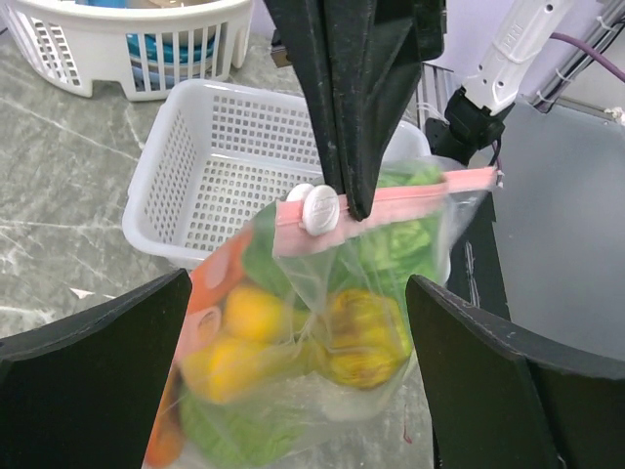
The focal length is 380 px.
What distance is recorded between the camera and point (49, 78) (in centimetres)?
55.6

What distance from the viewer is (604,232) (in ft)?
2.185

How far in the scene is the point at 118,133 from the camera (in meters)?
0.555

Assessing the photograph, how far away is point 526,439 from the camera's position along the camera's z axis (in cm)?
6.7

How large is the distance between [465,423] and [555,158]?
81.9 centimetres

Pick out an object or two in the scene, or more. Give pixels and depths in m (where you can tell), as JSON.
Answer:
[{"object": "white slider", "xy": [319, 208], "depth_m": 0.110}, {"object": "fake food", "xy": [293, 337]}]

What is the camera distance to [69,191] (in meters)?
0.488

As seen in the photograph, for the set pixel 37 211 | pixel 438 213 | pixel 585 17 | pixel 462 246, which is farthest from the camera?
pixel 585 17

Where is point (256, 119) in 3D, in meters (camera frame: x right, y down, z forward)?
(-0.076, -0.163, 0.531)

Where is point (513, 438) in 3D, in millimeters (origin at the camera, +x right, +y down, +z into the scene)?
(38, 38, 71)

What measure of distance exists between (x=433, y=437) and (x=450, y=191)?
0.358 m

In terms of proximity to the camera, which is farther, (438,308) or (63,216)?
(63,216)

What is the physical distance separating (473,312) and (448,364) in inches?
0.63

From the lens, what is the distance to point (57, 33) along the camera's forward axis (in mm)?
474

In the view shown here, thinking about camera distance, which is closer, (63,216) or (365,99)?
(365,99)

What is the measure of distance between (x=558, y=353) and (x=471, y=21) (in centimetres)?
86.5

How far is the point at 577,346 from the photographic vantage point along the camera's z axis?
52.6cm

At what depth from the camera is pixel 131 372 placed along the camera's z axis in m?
0.104
